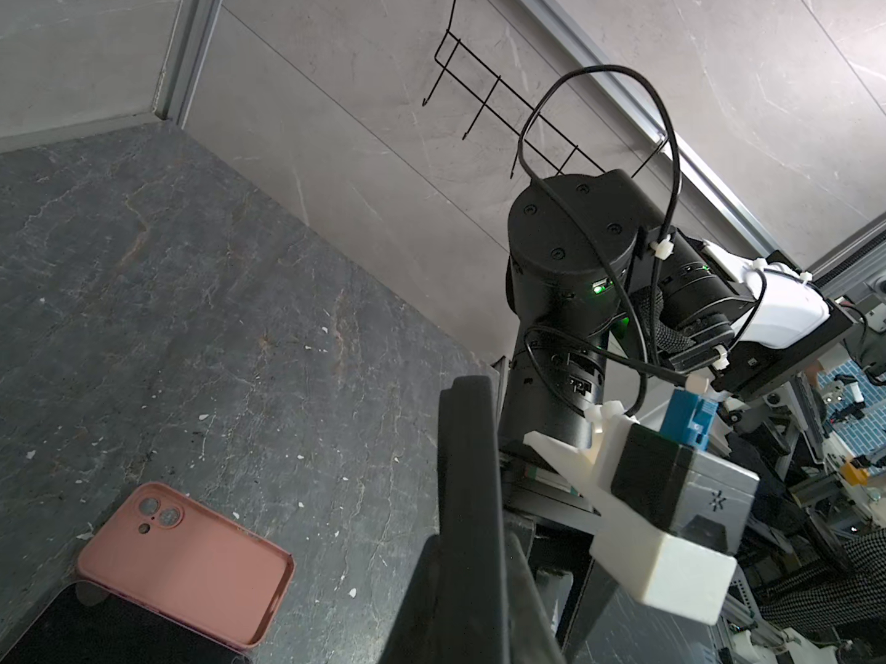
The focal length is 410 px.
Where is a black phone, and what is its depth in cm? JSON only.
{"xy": [101, 656], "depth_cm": 28.6}
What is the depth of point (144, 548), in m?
0.333
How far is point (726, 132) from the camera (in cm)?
62.4
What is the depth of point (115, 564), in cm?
31.7
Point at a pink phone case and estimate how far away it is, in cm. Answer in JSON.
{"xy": [167, 554], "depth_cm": 34.0}
